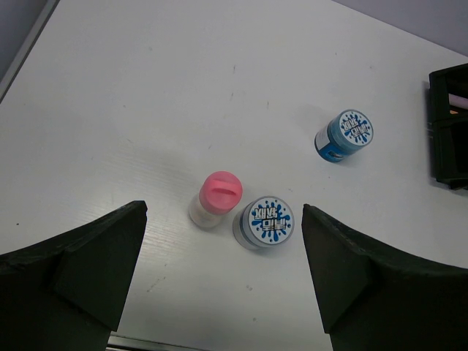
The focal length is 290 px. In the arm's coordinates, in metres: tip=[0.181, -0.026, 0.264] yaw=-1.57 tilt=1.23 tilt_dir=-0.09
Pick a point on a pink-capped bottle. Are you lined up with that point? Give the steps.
Pink-capped bottle: at (220, 194)
Spot straight below the gripper: (177, 251)
Offset right in the picture: about 0.028 m
Offset up in the picture: about 0.047 m
Picture right, in the arm's axes = (cos(yaw), sin(yaw)) = (cos(-1.57), sin(-1.57)) = (0.001, -1.000)
Picture up, in the arm's axes = (-sin(yaw), cos(yaw)) = (1.000, 0.001)
Move = offset right * picture right + offset up * picture up = 0.028 * (0.001, -1.000) + 0.047 * (1.000, 0.001) = (0.047, -0.028) m
Target = tip + move = (0.181, -0.026) + (0.047, -0.028) = (0.228, -0.054) m
Distance to move = sqrt(0.047^2 + (-0.028)^2) = 0.055 m
Lined up (within 0.02 m)? 0.055 >= 0.02, so no
